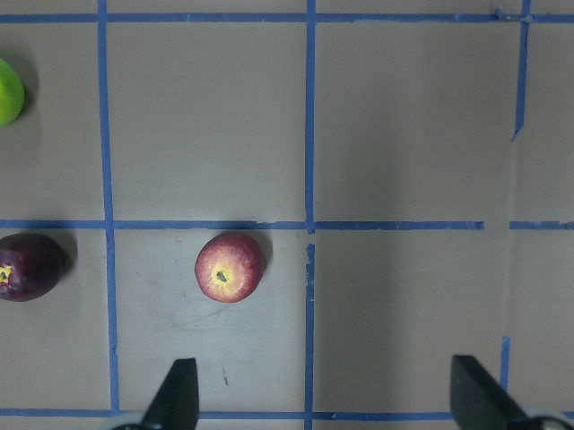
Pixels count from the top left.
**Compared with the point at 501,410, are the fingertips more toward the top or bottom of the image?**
top

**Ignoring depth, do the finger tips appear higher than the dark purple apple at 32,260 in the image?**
no

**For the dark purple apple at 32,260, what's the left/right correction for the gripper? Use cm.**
29.0 centimeters left

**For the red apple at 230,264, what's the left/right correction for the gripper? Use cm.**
7.8 centimeters left

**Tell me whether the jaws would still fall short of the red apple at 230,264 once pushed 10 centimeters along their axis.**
yes

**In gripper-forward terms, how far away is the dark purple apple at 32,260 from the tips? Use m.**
0.282 meters

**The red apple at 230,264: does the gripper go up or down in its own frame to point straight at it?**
down

